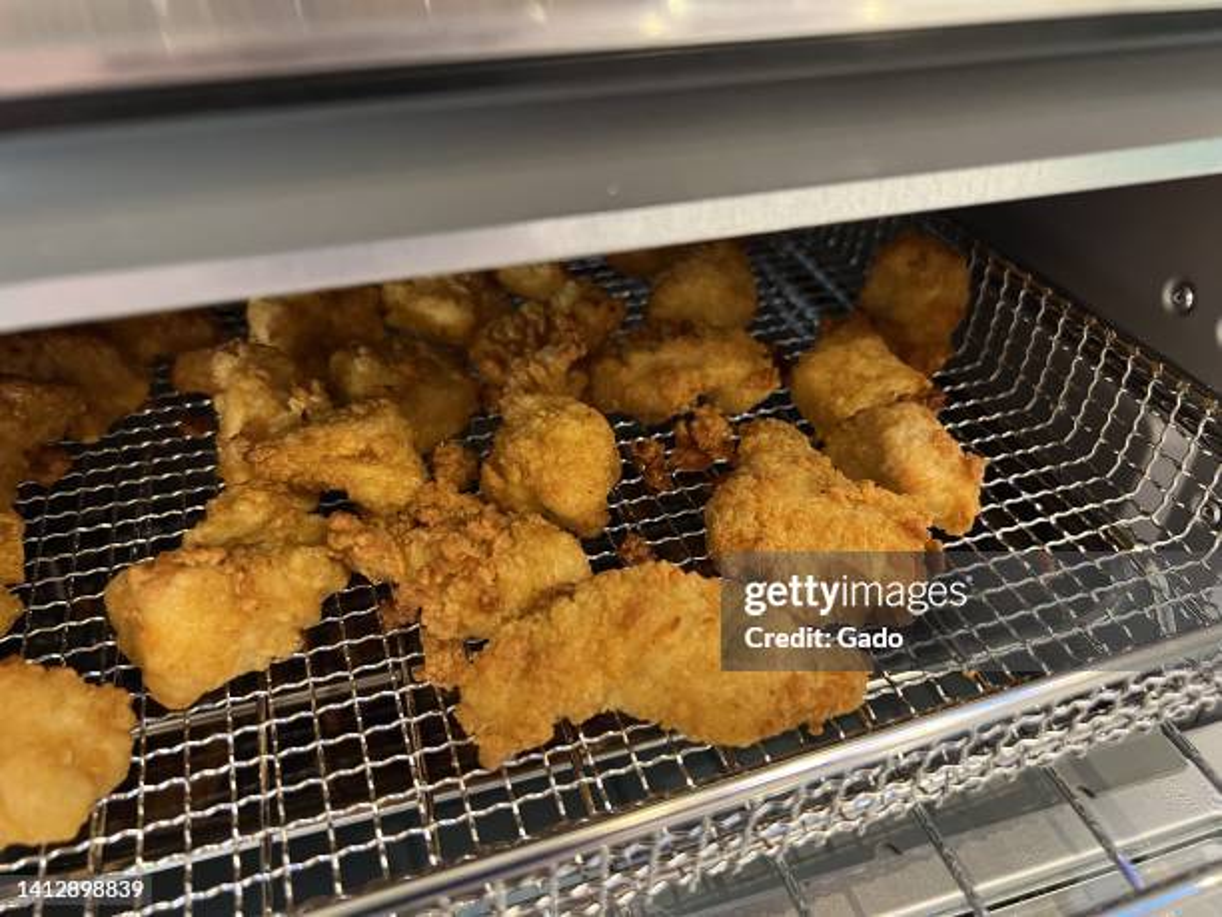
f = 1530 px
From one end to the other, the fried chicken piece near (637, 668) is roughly 9.0cm.
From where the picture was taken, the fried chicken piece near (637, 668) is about 34.2cm away.
